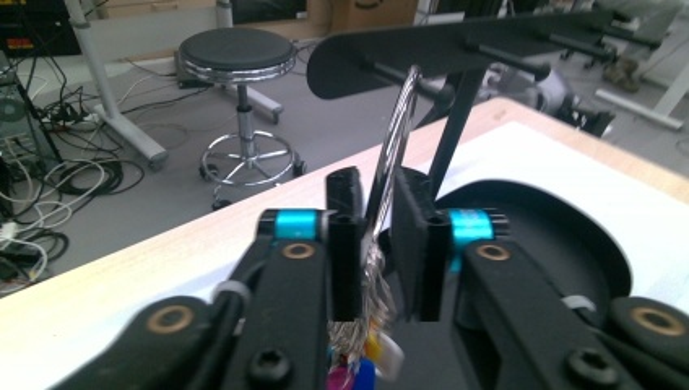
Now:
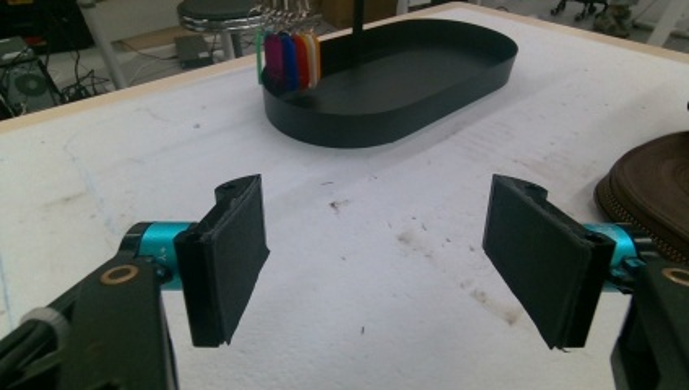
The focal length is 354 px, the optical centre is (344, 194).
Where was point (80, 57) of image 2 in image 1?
[66, 67]
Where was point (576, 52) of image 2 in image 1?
[672, 231]
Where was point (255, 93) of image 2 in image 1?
hidden
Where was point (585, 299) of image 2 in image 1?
on the gripper
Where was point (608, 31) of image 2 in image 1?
[617, 85]
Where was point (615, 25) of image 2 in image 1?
[624, 78]
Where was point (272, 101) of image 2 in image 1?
out of view
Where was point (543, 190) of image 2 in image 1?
on the gripper
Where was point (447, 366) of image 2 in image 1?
out of view
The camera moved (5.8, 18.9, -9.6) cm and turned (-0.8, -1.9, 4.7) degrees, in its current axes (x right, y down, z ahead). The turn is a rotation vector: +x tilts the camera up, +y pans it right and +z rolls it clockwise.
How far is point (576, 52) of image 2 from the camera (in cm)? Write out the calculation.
In image 1: (672, 231)
Lens distortion: small
Corrected for the turn = (672, 231) rotated by (0.8, 1.9, -4.7) degrees = (696, 199)
Shift in y = 199 - 52 = 147 px
Pixels from centre = 199 - 194 = 5 px
Depth = (focal length * move down - pixels from centre * move ahead) / shift = (354 * 18.9 - 5 * (-9.6)) / 147 = (6690.6 - (-48)) / 147 = 6738.6 / 147 = 45.8 cm
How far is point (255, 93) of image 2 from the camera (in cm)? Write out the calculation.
In image 1: hidden, so can't triangulate
Depth by eye ≈ 35.2 cm
